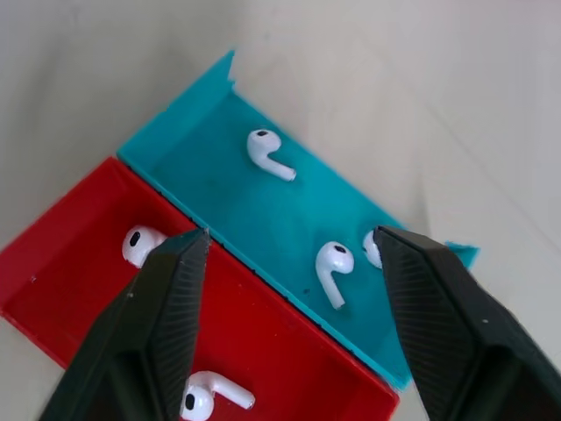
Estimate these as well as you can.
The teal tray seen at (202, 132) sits 18.5 cm from the camera.
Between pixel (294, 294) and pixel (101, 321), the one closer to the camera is pixel (101, 321).
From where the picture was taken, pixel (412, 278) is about 7.6 cm away.
